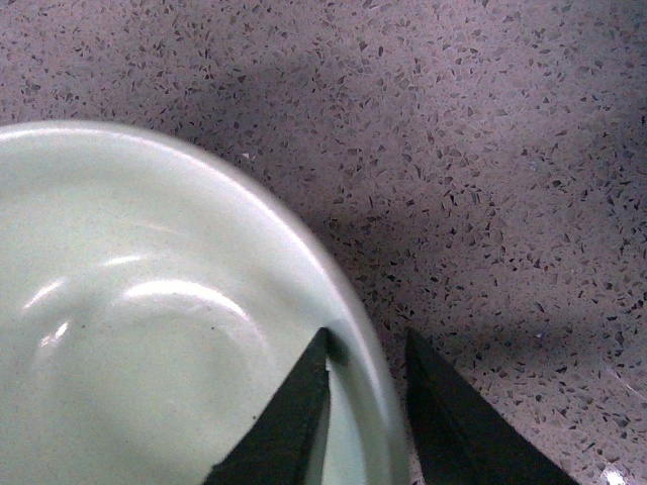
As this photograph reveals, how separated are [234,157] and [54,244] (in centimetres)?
5.8

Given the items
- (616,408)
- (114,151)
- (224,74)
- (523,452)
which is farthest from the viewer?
(224,74)

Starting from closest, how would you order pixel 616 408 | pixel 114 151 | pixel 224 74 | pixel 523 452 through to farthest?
pixel 523 452
pixel 114 151
pixel 616 408
pixel 224 74

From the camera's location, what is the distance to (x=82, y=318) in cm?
12.3

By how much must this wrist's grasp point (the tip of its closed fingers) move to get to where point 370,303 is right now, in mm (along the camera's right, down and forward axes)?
(6, -6, 17)

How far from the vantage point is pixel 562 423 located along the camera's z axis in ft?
0.353

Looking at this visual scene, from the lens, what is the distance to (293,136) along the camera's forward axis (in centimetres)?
12.5

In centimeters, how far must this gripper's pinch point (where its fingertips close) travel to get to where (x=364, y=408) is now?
2.1

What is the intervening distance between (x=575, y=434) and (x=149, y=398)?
121 mm

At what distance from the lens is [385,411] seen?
7.2cm

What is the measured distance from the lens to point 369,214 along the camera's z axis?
119 mm

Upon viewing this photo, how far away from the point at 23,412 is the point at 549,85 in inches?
7.25

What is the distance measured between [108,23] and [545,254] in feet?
0.524

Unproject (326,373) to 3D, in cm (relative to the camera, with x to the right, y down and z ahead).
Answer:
(0.0, 2.5, 8.0)

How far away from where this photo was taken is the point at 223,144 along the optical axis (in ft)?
0.421

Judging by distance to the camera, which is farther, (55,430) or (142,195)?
(55,430)

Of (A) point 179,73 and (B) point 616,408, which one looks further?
(A) point 179,73

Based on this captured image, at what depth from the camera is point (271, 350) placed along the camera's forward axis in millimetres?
116

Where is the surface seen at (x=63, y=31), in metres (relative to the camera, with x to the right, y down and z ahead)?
(-0.092, -0.076, 0.140)

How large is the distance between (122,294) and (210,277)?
1.13 inches

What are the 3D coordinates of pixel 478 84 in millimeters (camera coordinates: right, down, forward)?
(45, -48, 118)

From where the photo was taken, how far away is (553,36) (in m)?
0.115

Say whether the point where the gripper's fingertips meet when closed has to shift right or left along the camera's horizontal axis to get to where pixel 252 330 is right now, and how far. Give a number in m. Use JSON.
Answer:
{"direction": "left", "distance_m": 0.029}

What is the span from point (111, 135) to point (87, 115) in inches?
2.85

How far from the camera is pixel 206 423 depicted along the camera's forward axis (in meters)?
0.116

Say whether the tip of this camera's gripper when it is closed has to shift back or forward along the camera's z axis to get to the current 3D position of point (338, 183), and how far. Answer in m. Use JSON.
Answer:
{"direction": "forward", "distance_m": 0.021}

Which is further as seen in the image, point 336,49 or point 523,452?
point 336,49
